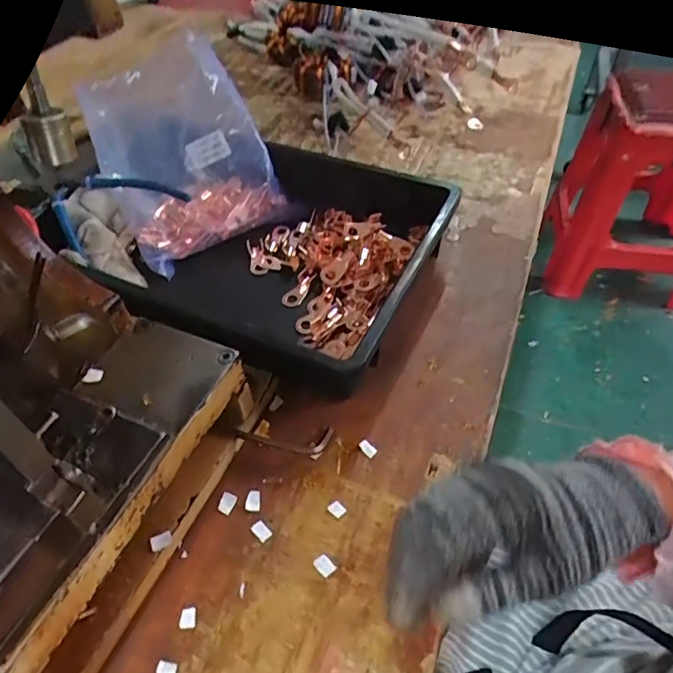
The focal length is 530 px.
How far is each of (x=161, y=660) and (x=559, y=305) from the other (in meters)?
1.204

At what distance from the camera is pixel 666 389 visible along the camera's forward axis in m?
1.158

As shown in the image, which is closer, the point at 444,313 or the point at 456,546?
the point at 456,546

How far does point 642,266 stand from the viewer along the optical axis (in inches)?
46.96

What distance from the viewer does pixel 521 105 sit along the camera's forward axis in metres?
0.694

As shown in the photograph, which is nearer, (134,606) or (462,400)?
(134,606)

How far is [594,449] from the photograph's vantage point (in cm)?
31.3

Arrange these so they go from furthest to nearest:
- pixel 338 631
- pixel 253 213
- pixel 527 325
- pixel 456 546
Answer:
1. pixel 527 325
2. pixel 253 213
3. pixel 338 631
4. pixel 456 546

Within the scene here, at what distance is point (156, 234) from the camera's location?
53.9cm

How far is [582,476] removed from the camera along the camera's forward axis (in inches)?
10.55

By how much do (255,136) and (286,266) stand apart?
0.139 metres

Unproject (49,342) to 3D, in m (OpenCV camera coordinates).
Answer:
(-0.184, 0.004, 0.343)

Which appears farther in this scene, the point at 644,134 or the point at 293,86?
the point at 644,134

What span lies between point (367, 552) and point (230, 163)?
1.365ft

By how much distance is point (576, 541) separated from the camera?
24.3cm

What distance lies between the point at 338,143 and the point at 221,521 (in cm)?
52.2

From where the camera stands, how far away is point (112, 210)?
53.7 centimetres

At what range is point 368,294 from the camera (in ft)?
1.601

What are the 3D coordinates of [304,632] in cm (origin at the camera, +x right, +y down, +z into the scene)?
(-1.9, 18.2, 32.8)

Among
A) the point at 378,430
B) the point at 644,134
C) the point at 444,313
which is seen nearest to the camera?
the point at 378,430

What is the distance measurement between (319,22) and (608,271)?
849 mm

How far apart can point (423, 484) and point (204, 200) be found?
0.378 metres

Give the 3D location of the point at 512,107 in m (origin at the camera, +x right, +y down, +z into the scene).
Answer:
(0.237, -0.309, 0.718)
